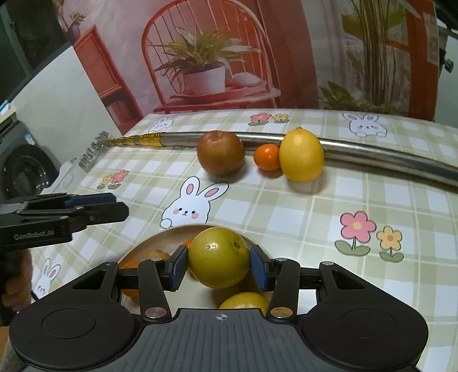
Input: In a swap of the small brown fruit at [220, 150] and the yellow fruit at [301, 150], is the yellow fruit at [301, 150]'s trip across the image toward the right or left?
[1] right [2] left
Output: 2
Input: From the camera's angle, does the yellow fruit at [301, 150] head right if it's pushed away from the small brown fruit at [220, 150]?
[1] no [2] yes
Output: 2
